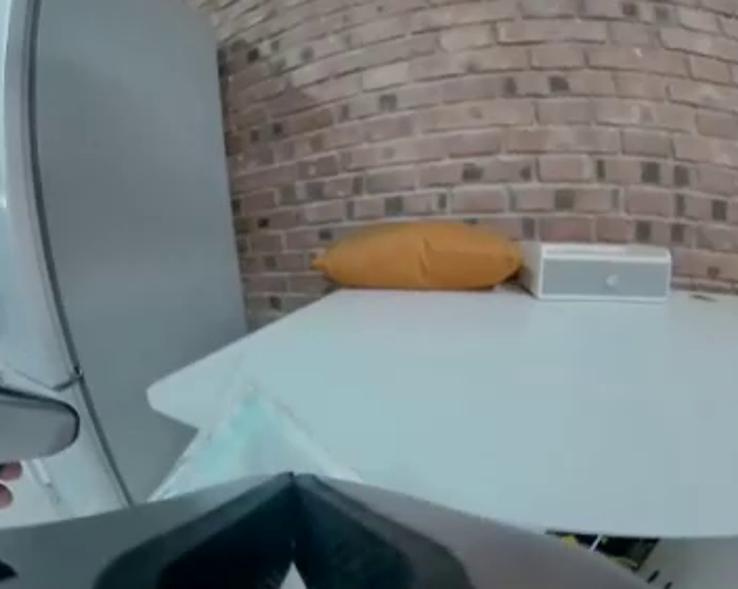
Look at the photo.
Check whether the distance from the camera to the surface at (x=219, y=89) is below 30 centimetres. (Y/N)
N
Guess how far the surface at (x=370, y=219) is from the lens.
75.7 centimetres
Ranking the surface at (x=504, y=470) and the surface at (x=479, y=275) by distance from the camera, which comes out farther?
The surface at (x=479, y=275)
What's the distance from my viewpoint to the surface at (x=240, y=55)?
73.9 centimetres
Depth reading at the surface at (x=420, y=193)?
71.1 centimetres
